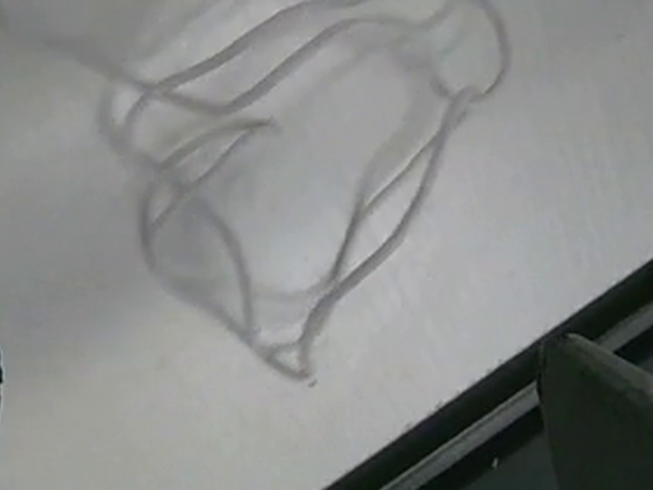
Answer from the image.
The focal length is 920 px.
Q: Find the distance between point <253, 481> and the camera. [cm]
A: 28.6 centimeters
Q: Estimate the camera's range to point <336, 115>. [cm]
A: 24.0 centimeters
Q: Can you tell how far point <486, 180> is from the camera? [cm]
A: 27.0 centimeters
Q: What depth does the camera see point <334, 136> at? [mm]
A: 243 millimeters
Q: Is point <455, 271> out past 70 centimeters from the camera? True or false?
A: False
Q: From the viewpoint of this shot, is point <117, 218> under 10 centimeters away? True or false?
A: False
